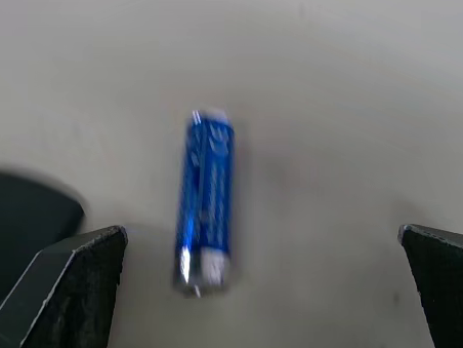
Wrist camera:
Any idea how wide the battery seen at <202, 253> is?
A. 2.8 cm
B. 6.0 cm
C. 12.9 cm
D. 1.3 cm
D
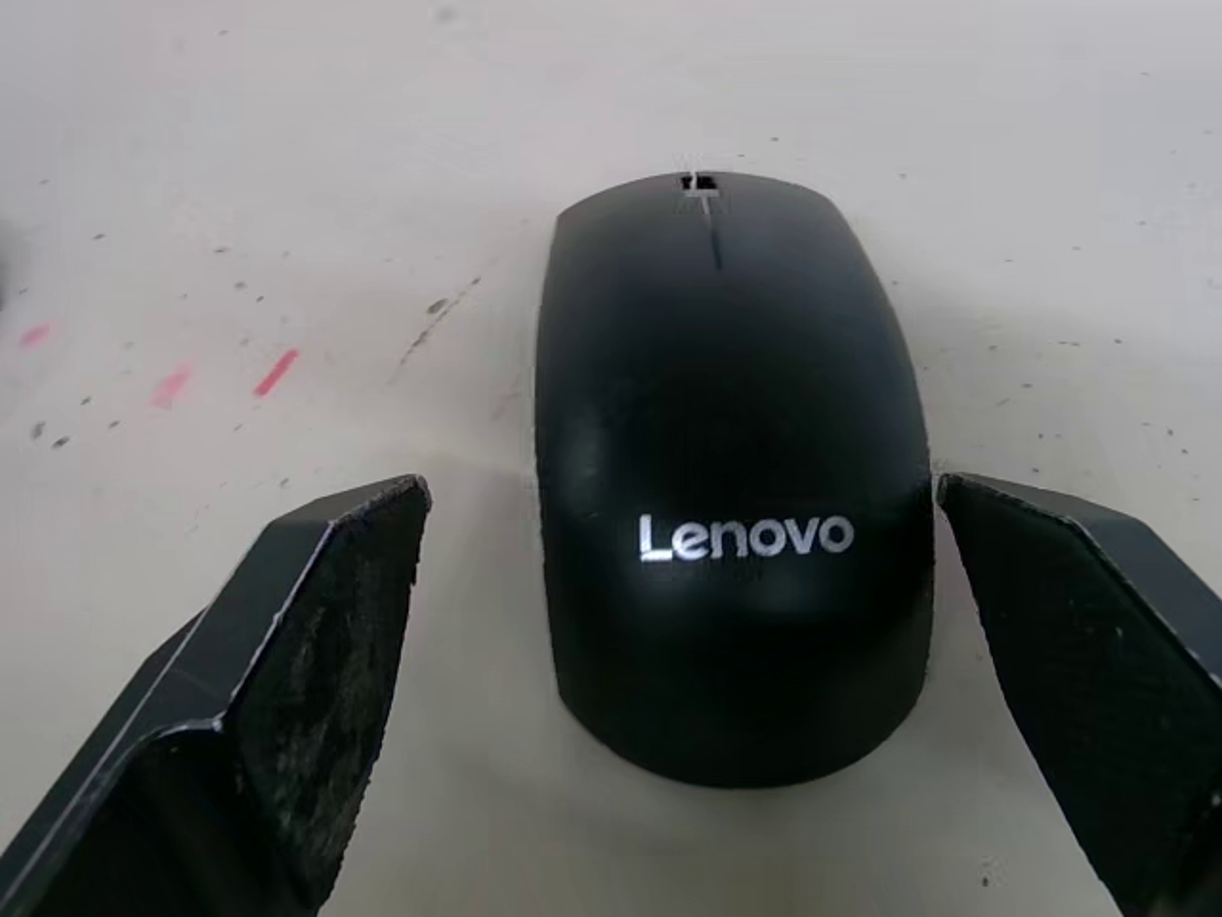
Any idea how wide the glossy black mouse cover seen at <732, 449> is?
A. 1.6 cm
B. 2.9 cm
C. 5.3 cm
C
